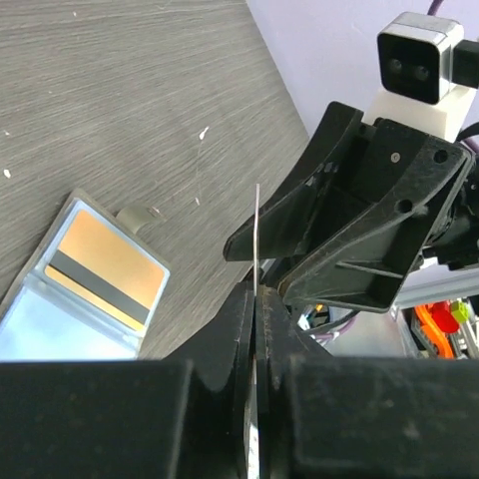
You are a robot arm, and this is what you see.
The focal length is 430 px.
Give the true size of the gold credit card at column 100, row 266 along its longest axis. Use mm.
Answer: Roughly 85 mm.
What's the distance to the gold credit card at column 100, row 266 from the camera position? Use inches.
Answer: About 11.9 in.
